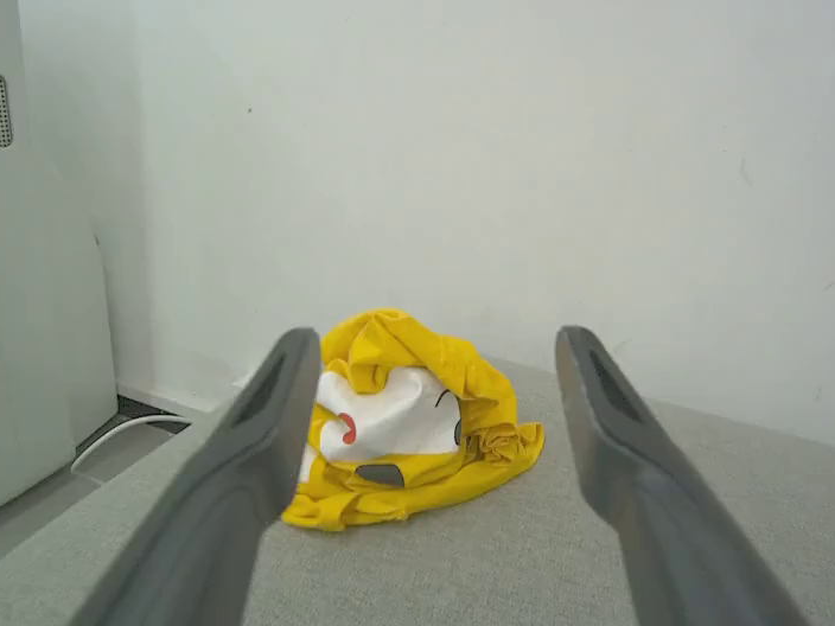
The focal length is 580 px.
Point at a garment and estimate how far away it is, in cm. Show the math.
Location: (421, 439)
Edge pixels: (404, 519), (445, 337)
Apparent size = sqrt((445 - 404)**2 + (519 - 337)**2) = 187 px
Actual size ~ 11.1 cm
Depth = focal length * actual size / apparent size = 580 * 11.1 / 187 = 34.4 cm
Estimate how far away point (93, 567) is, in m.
0.321
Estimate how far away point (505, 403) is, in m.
0.403
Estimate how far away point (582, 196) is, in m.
0.688
